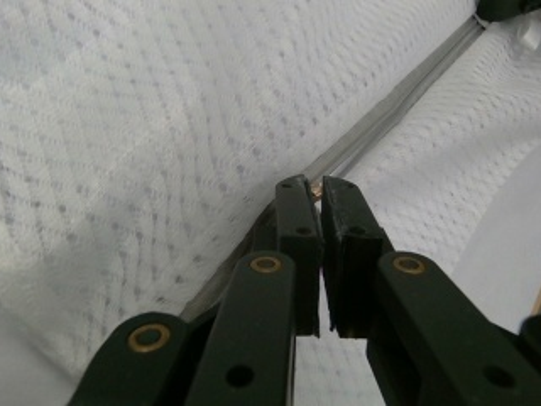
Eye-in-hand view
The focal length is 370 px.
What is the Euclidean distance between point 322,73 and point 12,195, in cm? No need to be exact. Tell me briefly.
roughly 12 centimetres
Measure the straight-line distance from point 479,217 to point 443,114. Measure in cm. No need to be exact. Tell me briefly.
roughly 6 centimetres
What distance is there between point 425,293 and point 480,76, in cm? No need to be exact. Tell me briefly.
19 centimetres
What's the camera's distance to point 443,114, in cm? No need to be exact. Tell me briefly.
Roughly 19 centimetres from the viewpoint.
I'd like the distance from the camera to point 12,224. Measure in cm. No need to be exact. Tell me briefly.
Approximately 8 centimetres.
